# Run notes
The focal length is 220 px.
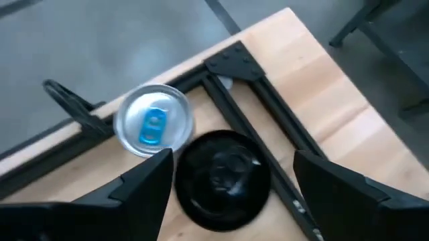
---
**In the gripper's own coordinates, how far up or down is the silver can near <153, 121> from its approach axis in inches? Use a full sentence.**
The up/down move of the end effector in its own frame that lines it up with the silver can near <153, 121> is 0.1 inches up.

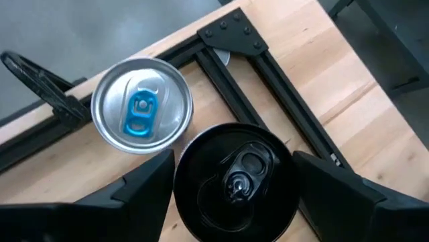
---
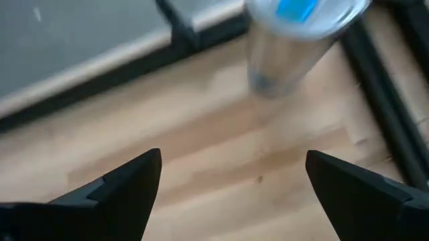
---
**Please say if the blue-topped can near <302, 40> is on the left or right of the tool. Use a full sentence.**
The side of the gripper that the blue-topped can near <302, 40> is on is the right.

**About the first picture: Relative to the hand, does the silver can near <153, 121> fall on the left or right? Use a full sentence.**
Aligning the TCP with the silver can near <153, 121> requires a shift to the left.

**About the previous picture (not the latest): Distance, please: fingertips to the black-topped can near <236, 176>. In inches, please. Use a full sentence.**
The distance from the fingertips to the black-topped can near <236, 176> is 0.7 inches.

